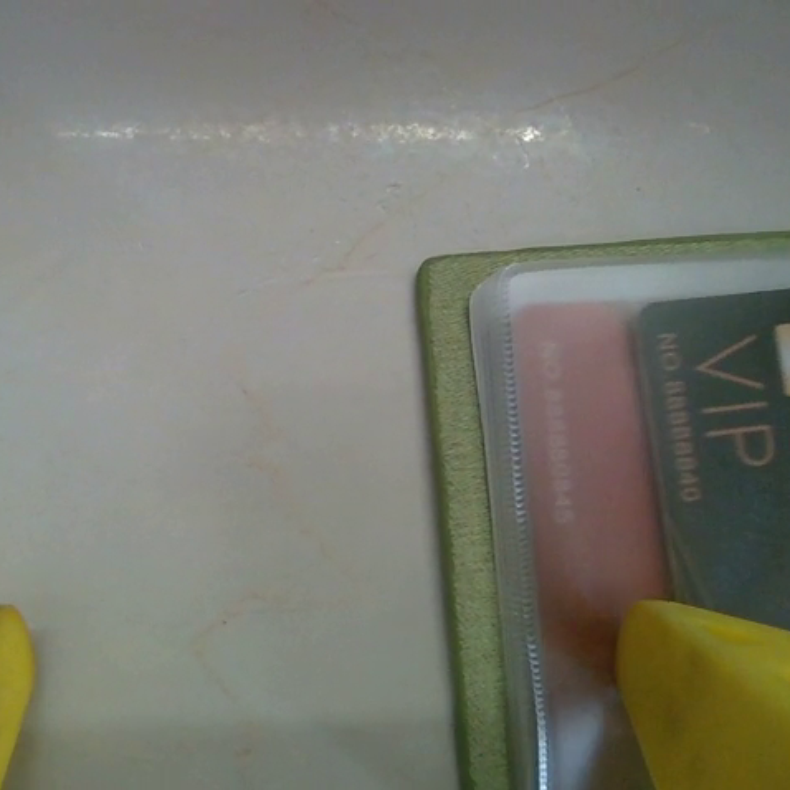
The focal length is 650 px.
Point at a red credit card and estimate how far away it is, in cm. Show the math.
Pixel: (585, 450)
Opposite edges: (569, 305), (612, 678)
Apparent size = sqrt((612 - 569)^2 + (678 - 305)^2) = 375 px
True size ≈ 5.6 cm
Depth = focal length * true size / apparent size = 650 * 5.6 / 375 = 9.7 cm
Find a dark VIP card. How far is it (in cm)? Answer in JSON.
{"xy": [739, 367], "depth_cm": 9.7}
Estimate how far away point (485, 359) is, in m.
0.104
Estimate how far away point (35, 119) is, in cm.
10.7
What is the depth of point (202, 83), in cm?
10.9
